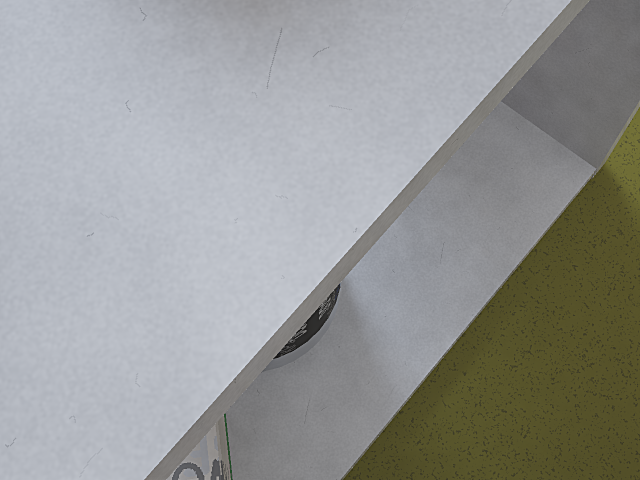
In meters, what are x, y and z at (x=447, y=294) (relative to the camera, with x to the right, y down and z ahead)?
(0.049, 0.021, 0.378)

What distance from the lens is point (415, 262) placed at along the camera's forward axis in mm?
382

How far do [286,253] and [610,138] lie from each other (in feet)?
0.912

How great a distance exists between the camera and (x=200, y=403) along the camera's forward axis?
11.6 centimetres

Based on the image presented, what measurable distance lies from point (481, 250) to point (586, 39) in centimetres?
9.1

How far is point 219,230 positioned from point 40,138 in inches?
1.06

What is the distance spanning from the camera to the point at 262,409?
14.27 inches

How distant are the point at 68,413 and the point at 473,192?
29.4cm

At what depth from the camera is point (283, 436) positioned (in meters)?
0.359

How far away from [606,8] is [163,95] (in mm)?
226

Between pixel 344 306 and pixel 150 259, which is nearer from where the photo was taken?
pixel 150 259

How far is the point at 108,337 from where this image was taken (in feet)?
0.389

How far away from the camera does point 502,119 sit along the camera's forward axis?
1.326 feet

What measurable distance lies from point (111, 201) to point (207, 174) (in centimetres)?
1.3

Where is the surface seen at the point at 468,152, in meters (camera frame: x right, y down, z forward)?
(0.060, -0.035, 0.399)

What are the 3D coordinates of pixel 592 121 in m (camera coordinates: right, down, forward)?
(0.103, -0.045, 0.372)

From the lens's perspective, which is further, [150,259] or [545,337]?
[545,337]

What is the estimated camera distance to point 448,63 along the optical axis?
13.2cm

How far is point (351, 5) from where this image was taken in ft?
0.443

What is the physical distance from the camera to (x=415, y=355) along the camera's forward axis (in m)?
0.369
